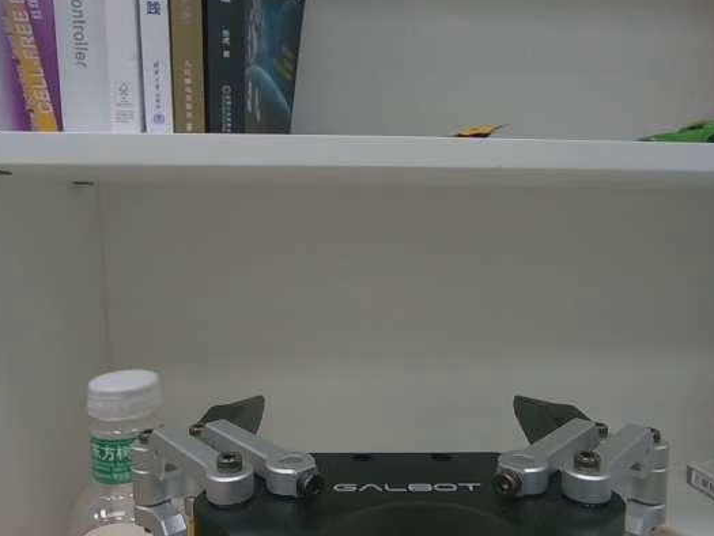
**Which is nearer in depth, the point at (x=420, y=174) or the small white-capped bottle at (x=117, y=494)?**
the small white-capped bottle at (x=117, y=494)

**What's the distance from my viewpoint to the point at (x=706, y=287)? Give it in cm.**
60.4cm

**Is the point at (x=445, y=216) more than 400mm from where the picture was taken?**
yes

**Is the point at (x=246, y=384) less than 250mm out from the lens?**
no

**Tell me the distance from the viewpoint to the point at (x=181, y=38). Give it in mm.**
345mm

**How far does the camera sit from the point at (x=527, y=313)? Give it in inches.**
23.0in

